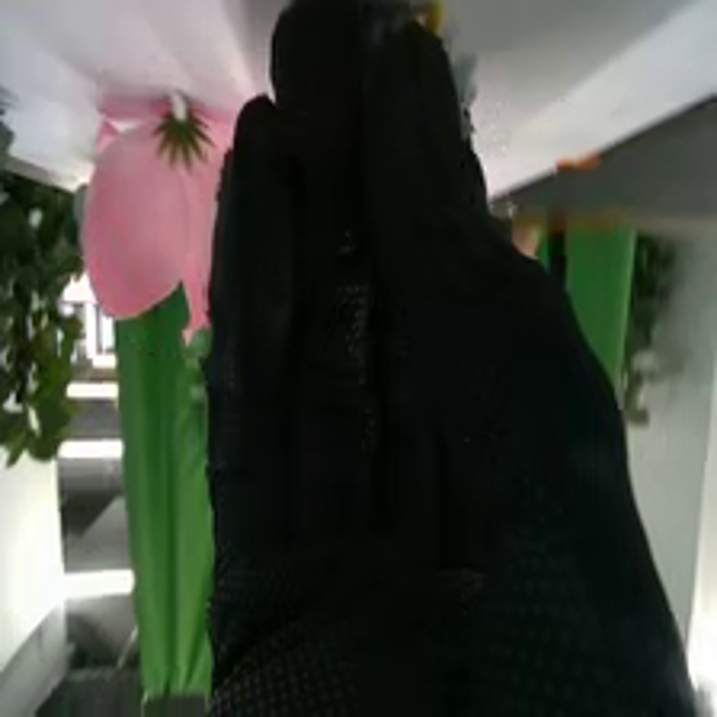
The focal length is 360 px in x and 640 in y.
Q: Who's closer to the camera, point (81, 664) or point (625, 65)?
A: For point (81, 664) versus point (625, 65), closer to the camera is point (625, 65).
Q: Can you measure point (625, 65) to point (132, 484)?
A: A straight line from point (625, 65) to point (132, 484) would be 1.56m long.
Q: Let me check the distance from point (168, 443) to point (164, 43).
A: The Euclidean distance from point (168, 443) to point (164, 43) measures 1.42m.
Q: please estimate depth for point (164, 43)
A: From the look of it, point (164, 43) is 0.09m from the camera.
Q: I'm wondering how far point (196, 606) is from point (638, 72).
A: A string stretched from point (638, 72) to point (196, 606) would measure 1.58m.
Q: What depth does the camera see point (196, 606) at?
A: The image puts point (196, 606) at a depth of 1.38m.
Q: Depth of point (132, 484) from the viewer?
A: In camera coordinates, point (132, 484) has a depth of 1.32m.
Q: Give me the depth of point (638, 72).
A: The scene depth at point (638, 72) is 0.10m.
